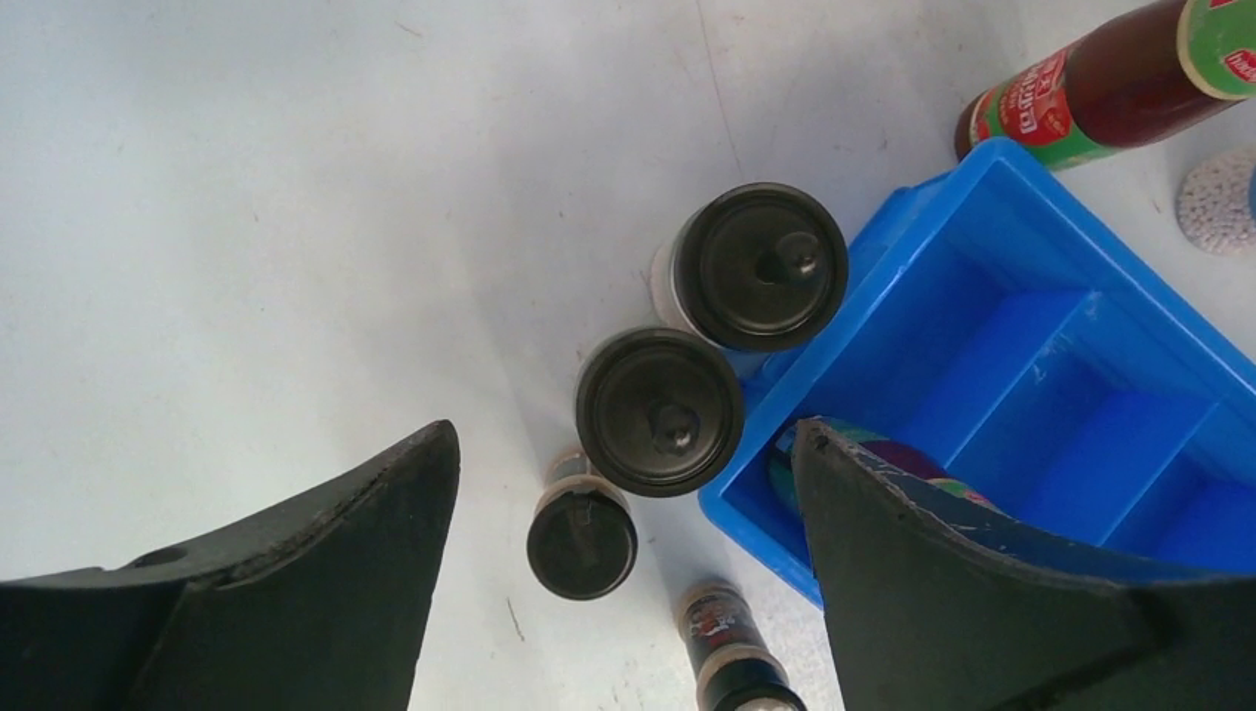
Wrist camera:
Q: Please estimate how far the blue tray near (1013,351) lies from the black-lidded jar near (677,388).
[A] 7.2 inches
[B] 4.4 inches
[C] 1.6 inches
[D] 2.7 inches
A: [A]
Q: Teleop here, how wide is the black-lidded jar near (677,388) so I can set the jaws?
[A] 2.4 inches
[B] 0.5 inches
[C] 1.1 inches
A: [A]
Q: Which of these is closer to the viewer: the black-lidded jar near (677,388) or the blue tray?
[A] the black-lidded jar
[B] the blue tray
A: [A]
